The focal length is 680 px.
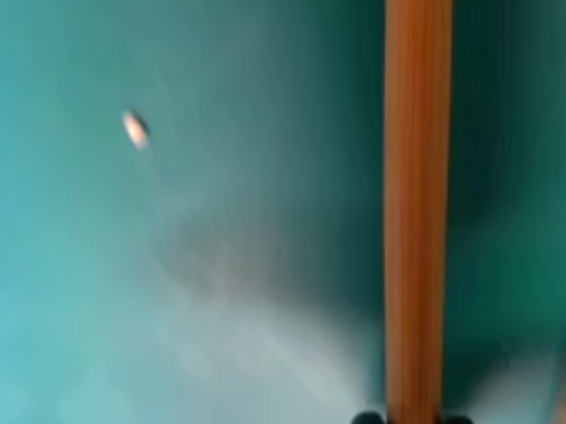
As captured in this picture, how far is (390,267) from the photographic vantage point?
90mm

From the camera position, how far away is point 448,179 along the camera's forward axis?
8.4 cm

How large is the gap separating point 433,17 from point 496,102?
13 millimetres

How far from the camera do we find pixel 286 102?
9.0cm

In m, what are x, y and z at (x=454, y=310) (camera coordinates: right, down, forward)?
(0.024, 0.014, 0.092)

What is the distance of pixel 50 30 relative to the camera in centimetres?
9.3

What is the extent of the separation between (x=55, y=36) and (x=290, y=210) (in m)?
0.04

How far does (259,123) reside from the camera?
0.300ft

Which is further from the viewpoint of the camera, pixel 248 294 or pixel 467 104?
pixel 248 294

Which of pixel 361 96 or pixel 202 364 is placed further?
pixel 202 364

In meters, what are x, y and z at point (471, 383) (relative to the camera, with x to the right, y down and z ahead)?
(0.028, 0.026, 0.097)

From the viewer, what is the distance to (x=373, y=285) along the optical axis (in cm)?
9.7

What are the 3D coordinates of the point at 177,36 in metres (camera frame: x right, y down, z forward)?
(-0.013, -0.022, 0.090)

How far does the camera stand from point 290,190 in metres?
0.09

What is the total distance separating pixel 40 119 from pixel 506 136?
6.2 centimetres

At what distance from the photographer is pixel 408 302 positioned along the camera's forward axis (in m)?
0.09

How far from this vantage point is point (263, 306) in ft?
0.34

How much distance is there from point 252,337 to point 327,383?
14 mm

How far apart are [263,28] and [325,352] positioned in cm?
4.8

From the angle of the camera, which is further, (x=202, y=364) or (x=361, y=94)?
(x=202, y=364)

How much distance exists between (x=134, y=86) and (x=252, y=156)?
0.058 feet
